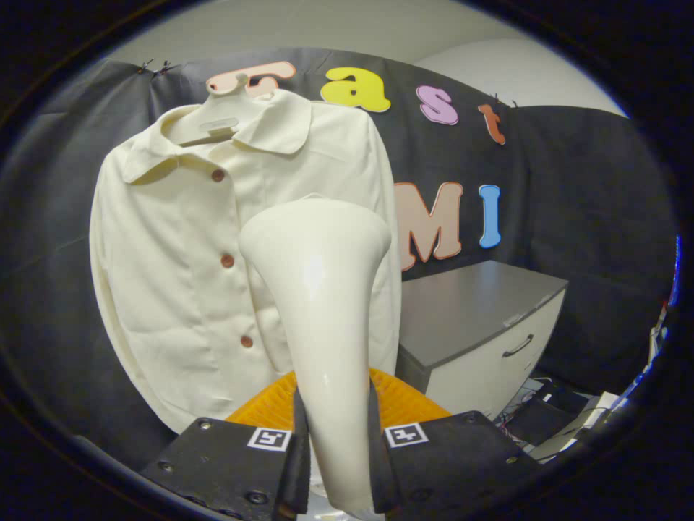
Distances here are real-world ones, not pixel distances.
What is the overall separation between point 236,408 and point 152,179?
1.102 ft

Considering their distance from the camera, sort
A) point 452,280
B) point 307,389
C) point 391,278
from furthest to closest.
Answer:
point 452,280
point 391,278
point 307,389

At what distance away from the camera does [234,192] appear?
8.29 inches

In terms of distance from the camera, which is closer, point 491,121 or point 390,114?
point 390,114

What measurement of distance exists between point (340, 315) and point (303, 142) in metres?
0.219

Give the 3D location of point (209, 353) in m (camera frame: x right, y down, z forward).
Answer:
(-0.156, 0.120, 0.216)

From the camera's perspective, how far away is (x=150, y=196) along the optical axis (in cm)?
18.2

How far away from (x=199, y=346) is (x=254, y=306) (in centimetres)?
9.0

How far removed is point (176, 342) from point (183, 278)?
8.9cm

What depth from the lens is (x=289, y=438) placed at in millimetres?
57

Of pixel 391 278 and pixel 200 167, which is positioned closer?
pixel 200 167

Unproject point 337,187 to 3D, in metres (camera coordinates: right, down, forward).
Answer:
(-0.010, -0.093, 0.249)

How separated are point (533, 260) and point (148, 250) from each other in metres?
1.499

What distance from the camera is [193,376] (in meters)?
0.211

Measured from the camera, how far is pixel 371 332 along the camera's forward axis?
27.2 cm

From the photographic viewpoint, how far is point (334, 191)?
0.248 metres

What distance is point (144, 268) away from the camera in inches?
7.50

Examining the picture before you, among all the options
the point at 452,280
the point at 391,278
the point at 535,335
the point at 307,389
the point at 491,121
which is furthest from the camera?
the point at 491,121

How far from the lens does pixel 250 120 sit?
0.203m

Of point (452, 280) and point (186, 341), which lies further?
point (452, 280)

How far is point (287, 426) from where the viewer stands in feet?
0.230

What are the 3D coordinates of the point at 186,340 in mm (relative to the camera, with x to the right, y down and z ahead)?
(-181, 102, 207)

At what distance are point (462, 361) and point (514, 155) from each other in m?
1.194
